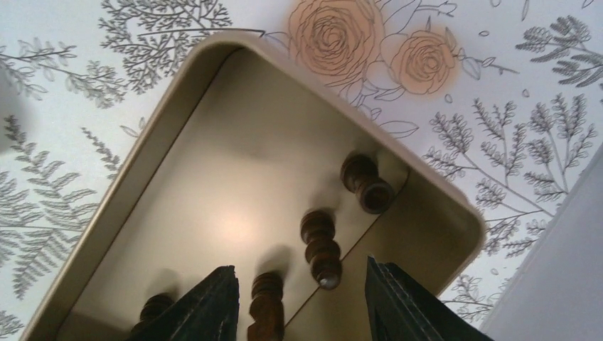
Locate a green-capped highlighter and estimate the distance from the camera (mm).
This image doesn't seem to have a green-capped highlighter in it.
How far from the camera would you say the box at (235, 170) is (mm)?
139 millimeters.
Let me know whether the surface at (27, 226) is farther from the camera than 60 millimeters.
Yep.
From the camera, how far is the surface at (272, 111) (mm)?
131 millimeters.
